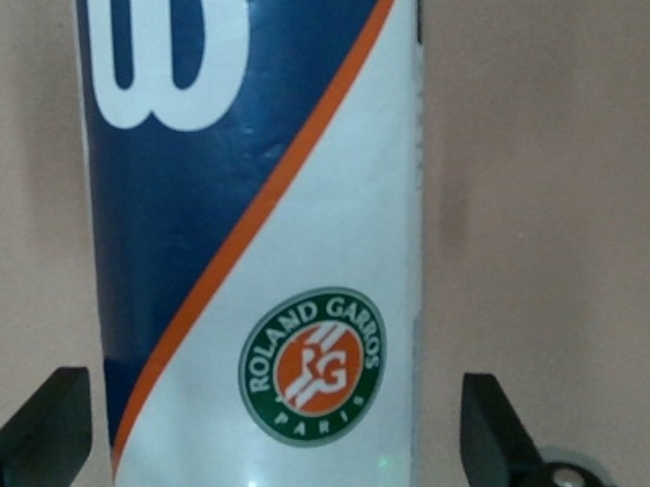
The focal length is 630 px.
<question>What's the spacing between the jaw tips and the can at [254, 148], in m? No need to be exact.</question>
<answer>0.09 metres.</answer>
